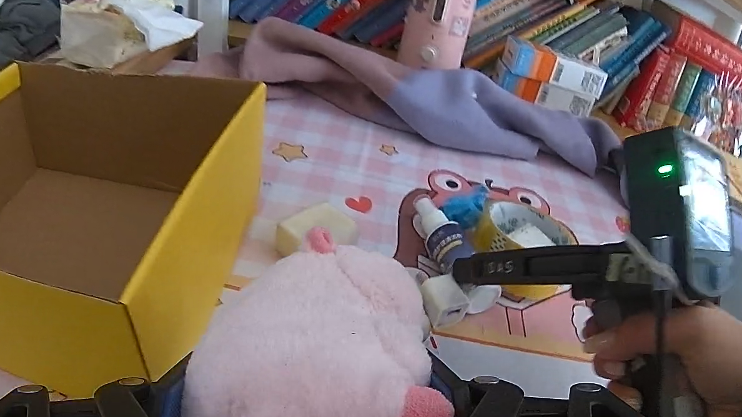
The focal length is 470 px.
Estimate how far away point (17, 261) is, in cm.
32.5
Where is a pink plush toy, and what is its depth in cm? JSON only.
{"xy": [308, 374], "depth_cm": 10.1}
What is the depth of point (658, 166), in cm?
16.5
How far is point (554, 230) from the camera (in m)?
0.38
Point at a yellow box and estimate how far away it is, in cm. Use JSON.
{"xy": [62, 228], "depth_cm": 35.7}
